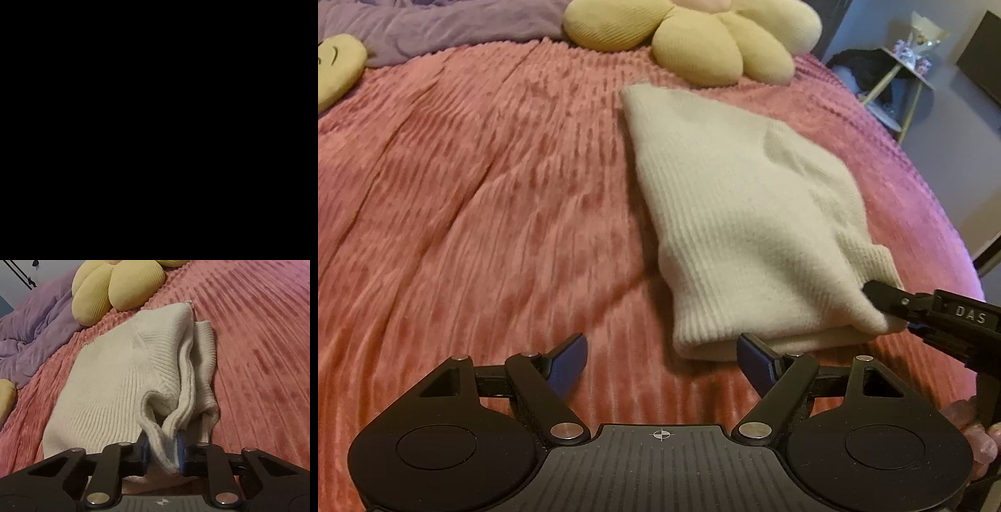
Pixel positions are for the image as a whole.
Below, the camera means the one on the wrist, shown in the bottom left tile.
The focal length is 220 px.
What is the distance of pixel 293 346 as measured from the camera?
6.76 inches

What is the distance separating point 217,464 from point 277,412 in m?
0.101

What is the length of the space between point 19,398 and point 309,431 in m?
0.841

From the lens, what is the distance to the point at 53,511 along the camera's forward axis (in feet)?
0.157

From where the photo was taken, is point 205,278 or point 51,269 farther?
point 51,269

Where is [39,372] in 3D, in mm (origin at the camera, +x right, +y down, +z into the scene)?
(-388, -43, 655)

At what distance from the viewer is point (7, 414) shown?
0.658 m

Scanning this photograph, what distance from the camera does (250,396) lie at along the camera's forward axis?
175 mm

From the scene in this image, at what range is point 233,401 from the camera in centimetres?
18.4

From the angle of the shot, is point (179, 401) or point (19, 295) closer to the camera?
point (179, 401)

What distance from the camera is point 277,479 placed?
0.198ft

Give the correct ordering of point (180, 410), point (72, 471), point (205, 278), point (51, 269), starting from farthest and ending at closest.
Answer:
point (51, 269) → point (205, 278) → point (180, 410) → point (72, 471)

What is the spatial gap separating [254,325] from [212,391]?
0.090 meters

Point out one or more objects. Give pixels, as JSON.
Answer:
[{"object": "knit", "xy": [116, 384]}]

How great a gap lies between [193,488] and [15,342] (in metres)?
1.189

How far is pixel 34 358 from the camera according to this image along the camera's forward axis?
73.7 cm

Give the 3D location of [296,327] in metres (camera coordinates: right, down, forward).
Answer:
(0.141, -0.058, 0.180)

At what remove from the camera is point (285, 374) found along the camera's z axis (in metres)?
0.162
